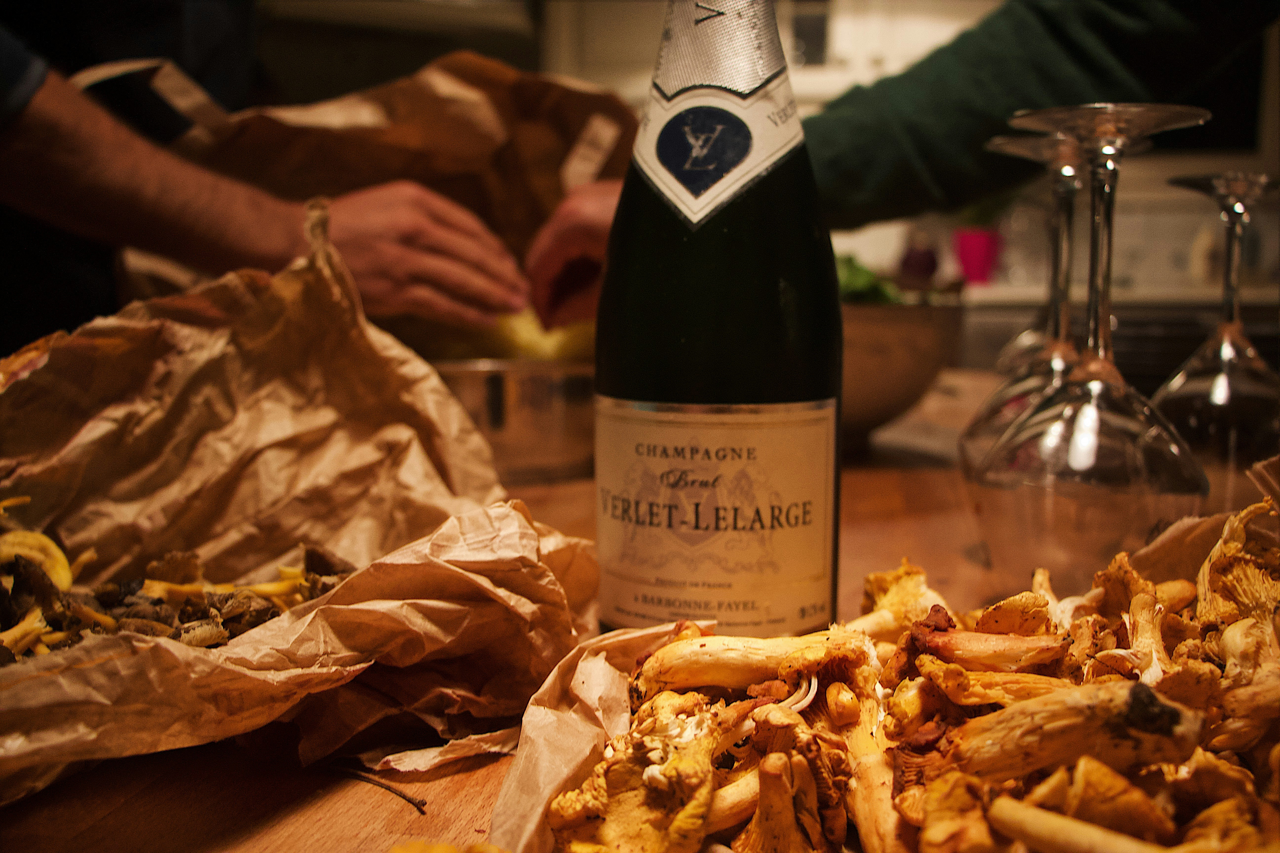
Operator: Which one is closer up, the bottle label at x=716, y=513 or the upside-down wine glass at x=1091, y=415?
Robot: The bottle label.
Operator: Depth reading at the wooden bowl at x=891, y=362?
Robot: 26.0 inches.
Operator: farther from camera: the wine glass stem at x=1102, y=248 than the stainless steel pot?
Robot: Nope.
Operator: Camera-to-point at x=675, y=558 range?
Robot: 13.7 inches.
Operator: The point at x=337, y=644 vs the point at x=1129, y=437: is the first one farther from the camera?
Robot: Nope.
Operator: 20 inches: is the point at x=730, y=237 farther than that from the camera?
Robot: Nope.
Operator: Estimate the true distance between the wine glass stem at x=1102, y=248 and the upside-down wine glass at x=1091, y=415.
Robot: 2.7 inches.
